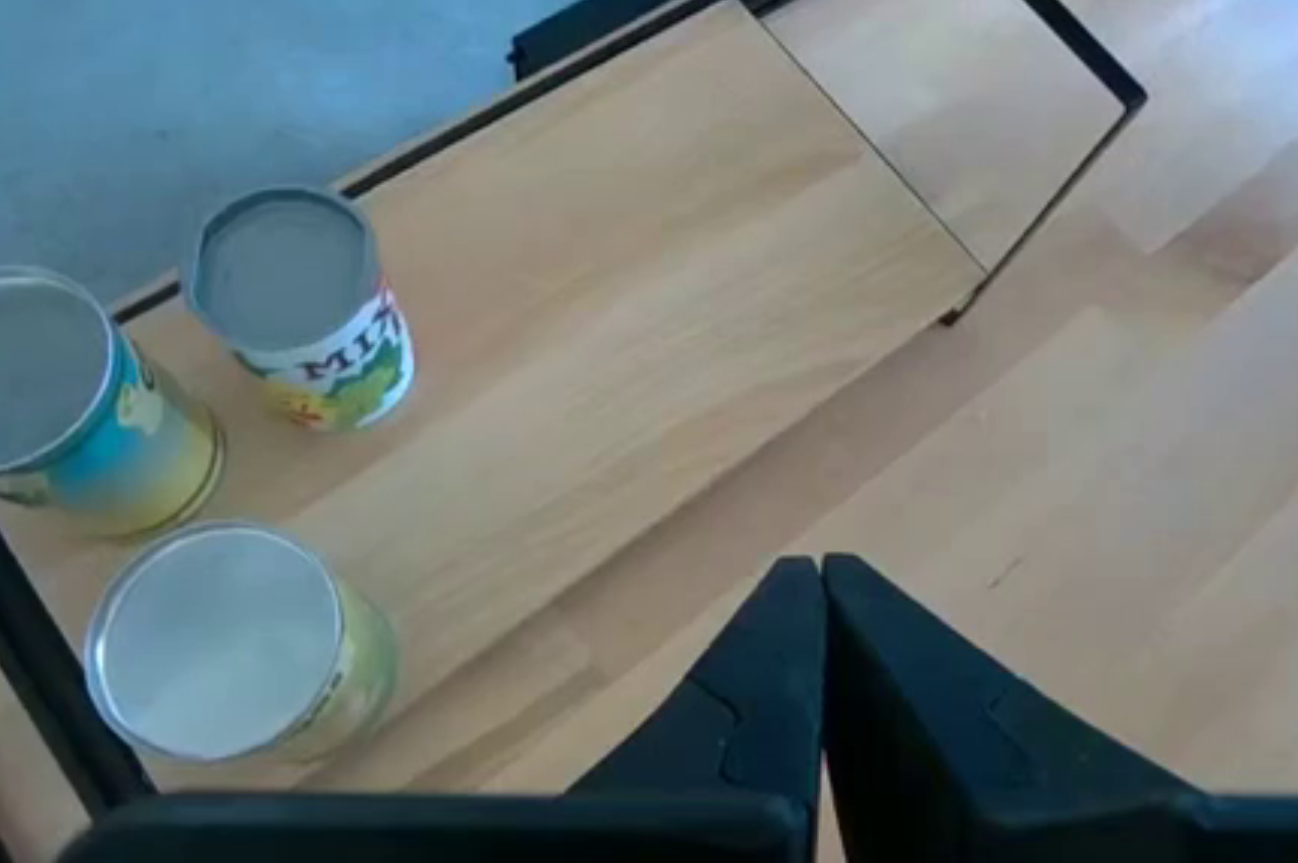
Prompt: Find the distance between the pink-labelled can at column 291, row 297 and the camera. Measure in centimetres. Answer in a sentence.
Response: The depth of the pink-labelled can at column 291, row 297 is 32.9 cm.

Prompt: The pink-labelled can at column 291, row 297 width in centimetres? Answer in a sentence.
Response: Edge to edge, the pink-labelled can at column 291, row 297 spans 5.8 cm.

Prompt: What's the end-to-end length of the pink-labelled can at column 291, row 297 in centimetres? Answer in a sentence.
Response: At full length, the pink-labelled can at column 291, row 297 measures close to 9.5 cm.

